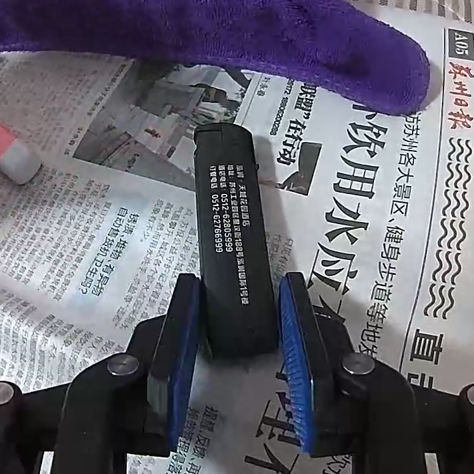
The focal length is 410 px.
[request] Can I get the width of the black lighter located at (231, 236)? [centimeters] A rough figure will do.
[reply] It's about 2cm across.
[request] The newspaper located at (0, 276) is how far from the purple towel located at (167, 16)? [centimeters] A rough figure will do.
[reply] That's roughly 12cm.
